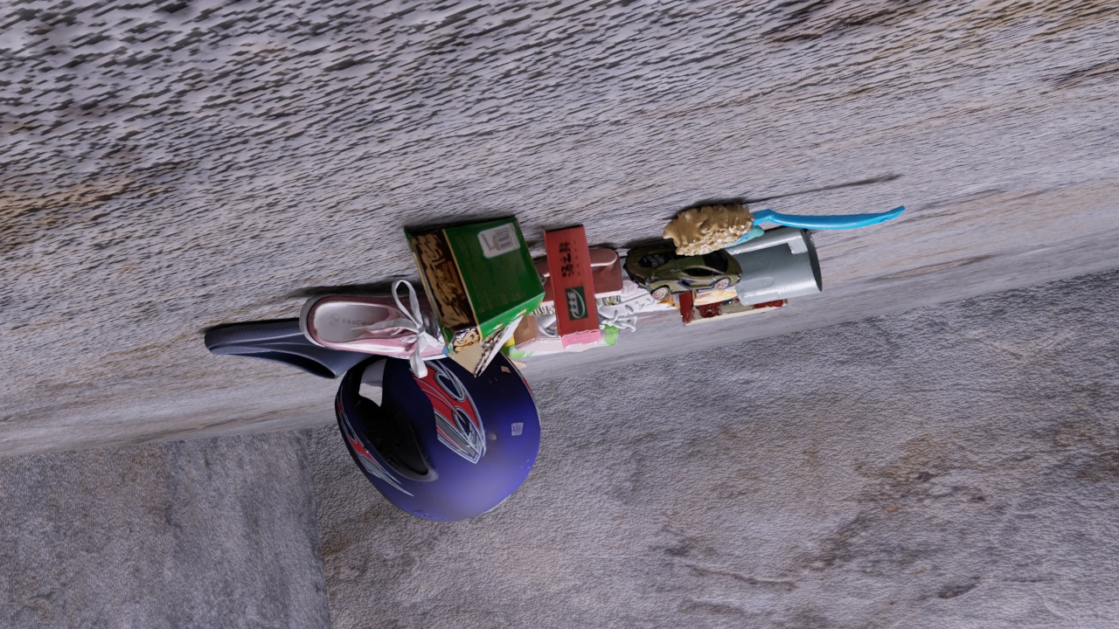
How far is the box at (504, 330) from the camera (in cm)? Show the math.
Edge pixels: (544, 289), (472, 374)
Actual size ~ 12.7 cm
Size in pixels = sqrt((544 - 472)**2 + (374 - 289)**2) = 111 px
Focal length ~ 800 px
Distance = focal length * actual size / size in pixels = 800 * 12.7 / 111 = 91.5 cm
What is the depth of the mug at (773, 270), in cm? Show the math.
Edge pixels: (734, 285), (819, 265)
Actual size ~ 11.5 cm
Size in pixels = sqrt((819 - 734)**2 + (285 - 265)**2) = 87 px
Distance = focal length * actual size / size in pixels = 800 * 11.5 / 87 = 105.7 cm
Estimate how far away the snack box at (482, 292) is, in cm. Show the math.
Edge pixels: (409, 226), (456, 352)
Actual size ~ 12.9 cm
Size in pixels = sqrt((456 - 409)**2 + (352 - 226)**2) = 134 px
Distance = focal length * actual size / size in pixels = 800 * 12.9 / 134 = 77.0 cm
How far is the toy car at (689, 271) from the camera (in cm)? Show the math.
Edge pixels: (629, 277), (734, 258)
Actual size ~ 13.0 cm
Size in pixels = sqrt((734 - 629)**2 + (277 - 258)**2) = 107 px
Distance = focal length * actual size / size in pixels = 800 * 13.0 / 107 = 97.2 cm
